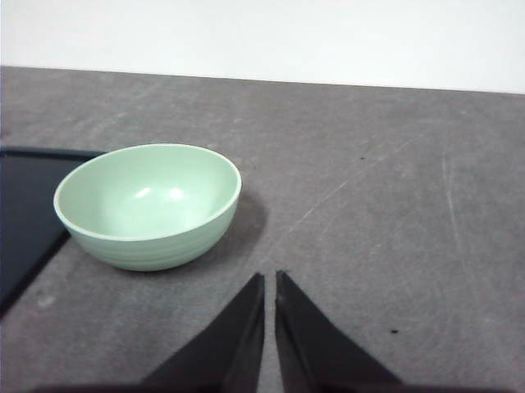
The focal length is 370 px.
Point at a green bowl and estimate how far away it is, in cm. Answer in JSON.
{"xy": [146, 206], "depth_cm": 35.0}
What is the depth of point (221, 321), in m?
0.090
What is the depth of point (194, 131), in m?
0.506
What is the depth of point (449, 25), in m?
0.618
